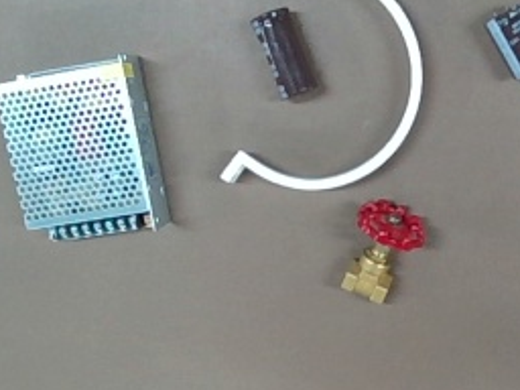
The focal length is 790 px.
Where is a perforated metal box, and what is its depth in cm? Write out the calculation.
Location: (76, 124)
Endpoints: (65, 68), (98, 233)
Size in the image = sqrt((98 - 65)**2 + (233 - 68)**2) = 168 px
True size ~ 12.3 cm
Distance = focal length * true size / size in the image = 790 * 12.3 / 168 = 57.8 cm
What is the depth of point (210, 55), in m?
0.587
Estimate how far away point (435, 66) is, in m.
0.577
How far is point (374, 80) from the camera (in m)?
0.582
